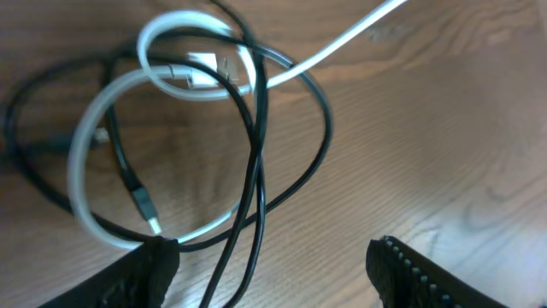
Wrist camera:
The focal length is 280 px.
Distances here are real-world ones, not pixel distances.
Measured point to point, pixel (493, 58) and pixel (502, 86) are 4.7 centimeters apart.
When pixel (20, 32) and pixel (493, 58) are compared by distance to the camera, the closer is pixel (20, 32).
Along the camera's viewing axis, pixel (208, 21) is 20.2 centimeters out.
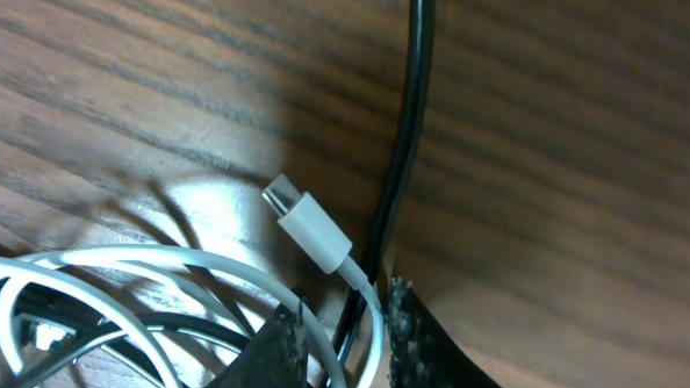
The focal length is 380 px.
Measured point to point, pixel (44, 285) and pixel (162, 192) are 3.9 centimeters apart.
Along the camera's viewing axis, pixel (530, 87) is 8.4 centimeters out.
